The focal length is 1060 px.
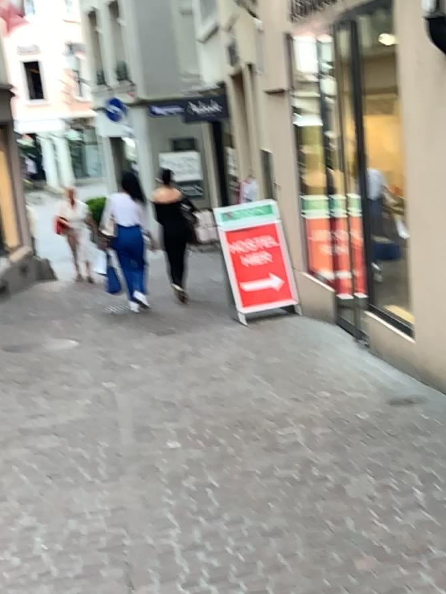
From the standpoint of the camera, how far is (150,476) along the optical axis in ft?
16.3

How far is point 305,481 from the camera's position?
15.5 ft

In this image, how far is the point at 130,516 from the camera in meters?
4.55

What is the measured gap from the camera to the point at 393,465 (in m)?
4.75

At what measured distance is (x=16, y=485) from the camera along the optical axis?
196 inches

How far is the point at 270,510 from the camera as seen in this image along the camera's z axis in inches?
175

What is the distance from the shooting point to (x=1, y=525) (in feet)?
15.0
